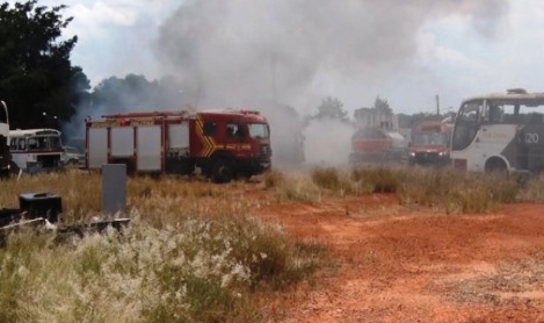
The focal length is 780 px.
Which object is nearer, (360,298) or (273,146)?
(360,298)

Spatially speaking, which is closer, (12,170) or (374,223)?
(374,223)

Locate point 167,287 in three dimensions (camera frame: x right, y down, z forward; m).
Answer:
(-0.95, 1.14, 7.13)

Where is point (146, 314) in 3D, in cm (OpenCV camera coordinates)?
(-103, 125, 644)

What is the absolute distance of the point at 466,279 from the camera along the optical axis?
8923 mm

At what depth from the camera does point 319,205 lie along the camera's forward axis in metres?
18.3

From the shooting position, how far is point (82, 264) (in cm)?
758

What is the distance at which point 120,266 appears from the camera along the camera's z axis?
7.36m

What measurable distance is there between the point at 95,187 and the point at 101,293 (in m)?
11.4

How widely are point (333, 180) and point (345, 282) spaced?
12344 millimetres

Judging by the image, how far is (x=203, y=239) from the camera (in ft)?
28.6

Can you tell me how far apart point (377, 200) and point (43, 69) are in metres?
26.8

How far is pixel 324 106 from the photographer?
1835 inches

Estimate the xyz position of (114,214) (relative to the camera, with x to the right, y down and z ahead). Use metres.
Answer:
(-2.26, 0.76, 11.25)

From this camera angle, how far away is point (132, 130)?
2973 centimetres

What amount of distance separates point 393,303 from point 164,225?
303 cm

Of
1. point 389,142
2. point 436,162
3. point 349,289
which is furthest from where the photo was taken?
point 389,142

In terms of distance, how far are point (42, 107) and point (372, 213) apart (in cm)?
2856

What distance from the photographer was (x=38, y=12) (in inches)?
1647

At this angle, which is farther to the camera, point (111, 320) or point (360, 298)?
point (360, 298)

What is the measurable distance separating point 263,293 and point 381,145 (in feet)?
107

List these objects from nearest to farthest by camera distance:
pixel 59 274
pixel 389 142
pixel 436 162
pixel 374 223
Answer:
pixel 59 274 → pixel 374 223 → pixel 436 162 → pixel 389 142

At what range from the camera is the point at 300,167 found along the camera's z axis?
34513mm
